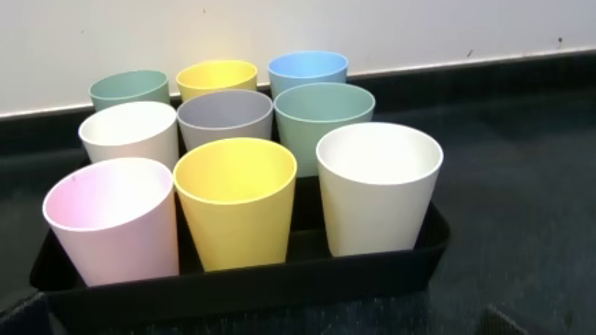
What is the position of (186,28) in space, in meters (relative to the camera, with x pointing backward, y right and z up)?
(-0.442, -0.113, 0.140)

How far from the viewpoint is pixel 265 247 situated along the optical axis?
0.26m

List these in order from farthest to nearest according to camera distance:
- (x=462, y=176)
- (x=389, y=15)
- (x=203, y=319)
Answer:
(x=389, y=15) → (x=462, y=176) → (x=203, y=319)

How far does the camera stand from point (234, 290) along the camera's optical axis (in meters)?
0.26

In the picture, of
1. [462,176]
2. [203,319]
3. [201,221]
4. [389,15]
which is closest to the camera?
[201,221]

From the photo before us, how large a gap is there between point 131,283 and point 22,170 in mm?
273

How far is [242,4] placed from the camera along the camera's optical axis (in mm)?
446

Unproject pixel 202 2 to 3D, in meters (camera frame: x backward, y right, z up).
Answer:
(-0.436, -0.095, 0.163)

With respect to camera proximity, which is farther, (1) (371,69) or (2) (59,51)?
(1) (371,69)

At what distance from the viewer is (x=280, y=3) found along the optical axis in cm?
45.4

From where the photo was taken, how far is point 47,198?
0.23 metres

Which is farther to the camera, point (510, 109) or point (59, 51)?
point (510, 109)

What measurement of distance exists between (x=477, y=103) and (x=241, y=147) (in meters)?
0.35

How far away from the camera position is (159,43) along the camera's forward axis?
0.44 metres

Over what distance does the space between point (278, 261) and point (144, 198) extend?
94 millimetres

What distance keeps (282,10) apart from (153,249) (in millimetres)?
305

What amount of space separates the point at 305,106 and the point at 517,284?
198mm

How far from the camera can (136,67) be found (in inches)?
17.61

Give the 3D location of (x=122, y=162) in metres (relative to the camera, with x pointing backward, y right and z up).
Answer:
(-0.265, -0.109, 0.003)

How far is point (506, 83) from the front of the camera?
0.53 meters

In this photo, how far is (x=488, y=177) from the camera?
408mm

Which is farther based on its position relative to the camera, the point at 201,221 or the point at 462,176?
the point at 462,176

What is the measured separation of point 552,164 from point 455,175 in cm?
8.7
